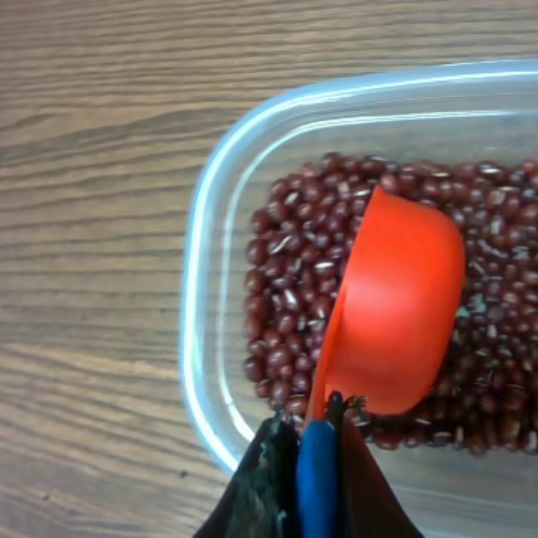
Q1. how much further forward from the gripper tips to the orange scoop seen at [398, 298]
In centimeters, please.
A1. 4cm

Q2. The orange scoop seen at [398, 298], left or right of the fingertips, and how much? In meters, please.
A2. Right: 0.02m

